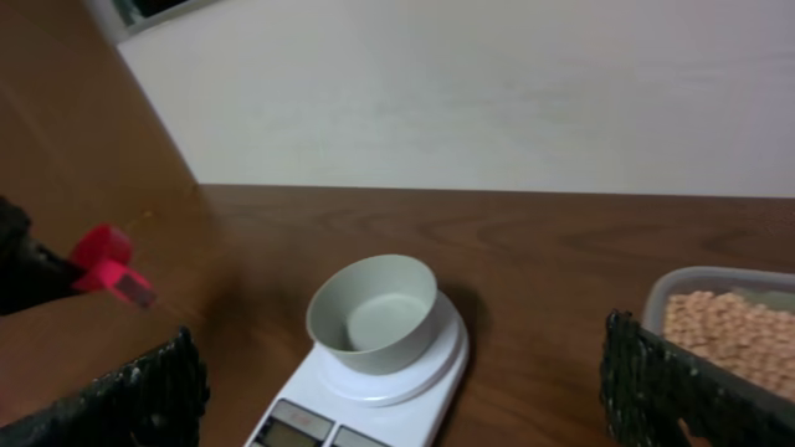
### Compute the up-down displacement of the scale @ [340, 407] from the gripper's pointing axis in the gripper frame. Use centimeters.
Down: 22.3cm

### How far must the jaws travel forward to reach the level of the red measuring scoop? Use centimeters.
About 25.1cm

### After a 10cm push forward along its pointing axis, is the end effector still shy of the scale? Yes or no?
Yes

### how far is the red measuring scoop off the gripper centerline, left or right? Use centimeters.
Left: 27.4cm

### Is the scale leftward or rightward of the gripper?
Left

